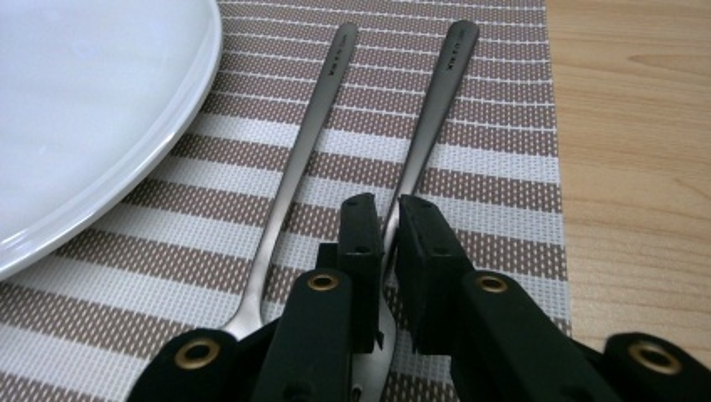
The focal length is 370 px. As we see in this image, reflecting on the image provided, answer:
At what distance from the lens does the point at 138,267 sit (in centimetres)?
11.6

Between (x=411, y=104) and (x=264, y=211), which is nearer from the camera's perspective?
(x=264, y=211)

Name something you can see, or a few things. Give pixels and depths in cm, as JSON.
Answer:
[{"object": "inner utensil", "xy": [294, 168], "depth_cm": 12.9}, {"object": "plate", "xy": [86, 101], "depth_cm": 15.2}]

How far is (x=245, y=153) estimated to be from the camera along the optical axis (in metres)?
0.137

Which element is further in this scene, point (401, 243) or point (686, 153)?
point (686, 153)

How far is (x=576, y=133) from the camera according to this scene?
0.442 ft

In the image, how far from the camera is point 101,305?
11.1 cm

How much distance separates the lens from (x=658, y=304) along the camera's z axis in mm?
104

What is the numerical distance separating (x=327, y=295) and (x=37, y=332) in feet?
0.333

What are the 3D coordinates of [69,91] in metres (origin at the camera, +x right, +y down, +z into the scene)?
(-0.123, -0.047, 0.156)

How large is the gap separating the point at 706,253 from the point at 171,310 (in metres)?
0.163

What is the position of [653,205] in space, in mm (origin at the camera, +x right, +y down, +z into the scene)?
(98, 1, 119)

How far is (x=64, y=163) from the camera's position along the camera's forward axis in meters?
0.136

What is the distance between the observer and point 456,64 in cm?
15.2

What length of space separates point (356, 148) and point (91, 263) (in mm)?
97

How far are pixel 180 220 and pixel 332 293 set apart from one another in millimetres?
82

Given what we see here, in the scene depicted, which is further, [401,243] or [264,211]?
[264,211]

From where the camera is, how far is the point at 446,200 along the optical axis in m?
0.123
